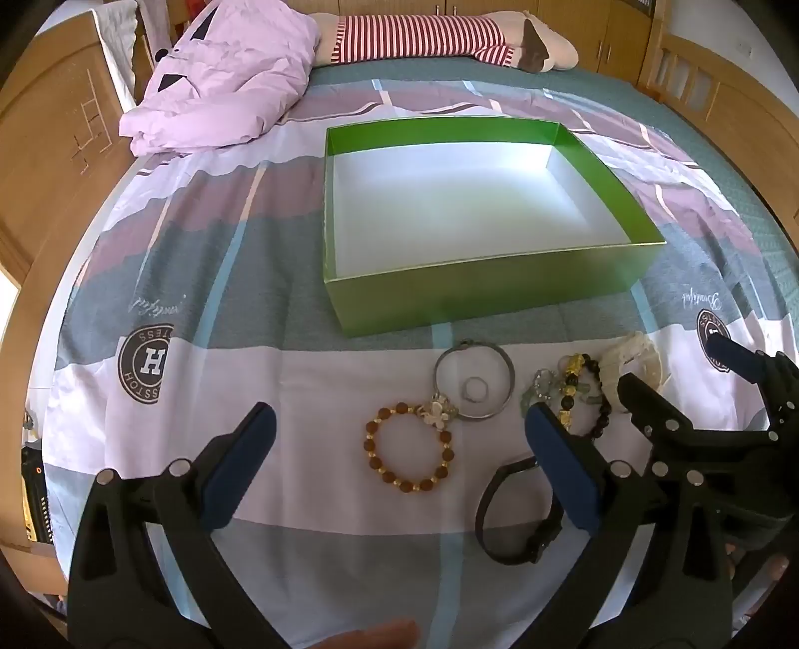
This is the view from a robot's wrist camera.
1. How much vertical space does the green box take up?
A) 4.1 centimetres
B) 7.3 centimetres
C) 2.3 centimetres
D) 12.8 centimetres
B
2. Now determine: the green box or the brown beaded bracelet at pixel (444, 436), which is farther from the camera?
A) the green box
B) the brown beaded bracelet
A
